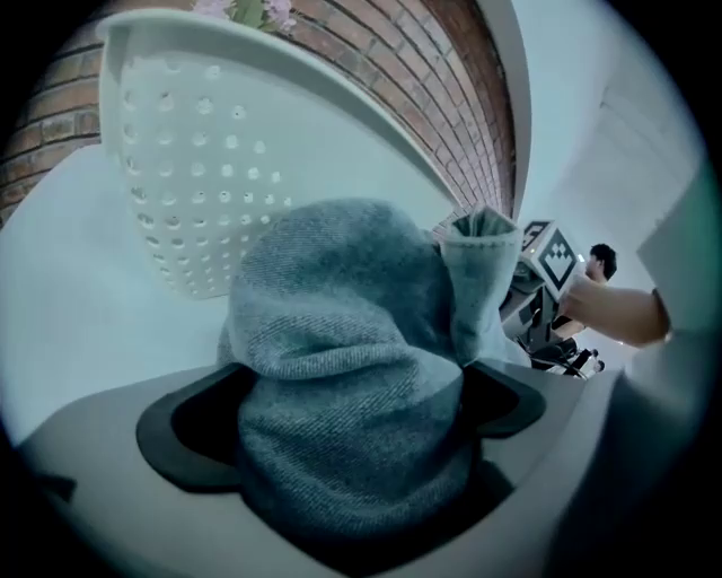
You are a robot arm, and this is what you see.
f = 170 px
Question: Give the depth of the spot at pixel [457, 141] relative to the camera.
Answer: 48.6 cm.

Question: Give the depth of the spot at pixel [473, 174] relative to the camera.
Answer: 70.0 cm.

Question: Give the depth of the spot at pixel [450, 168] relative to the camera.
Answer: 60.8 cm.

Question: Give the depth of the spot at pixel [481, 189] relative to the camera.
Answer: 85.5 cm.

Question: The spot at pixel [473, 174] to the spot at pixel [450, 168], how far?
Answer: 23.0 cm.

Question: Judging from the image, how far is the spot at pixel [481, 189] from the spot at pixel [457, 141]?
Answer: 54.2 cm.

